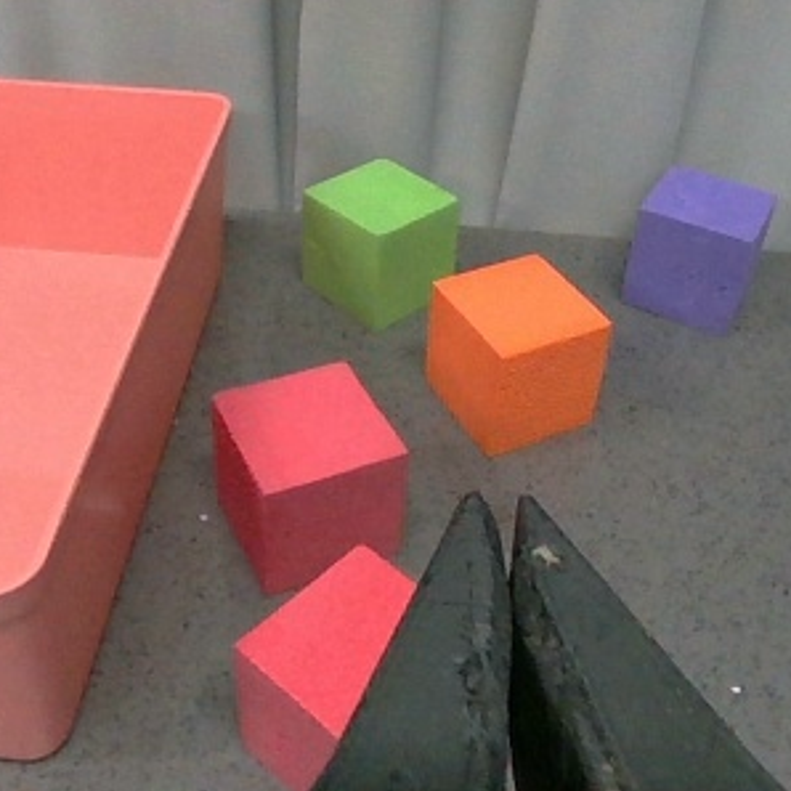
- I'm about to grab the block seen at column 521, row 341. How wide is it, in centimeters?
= 9.3
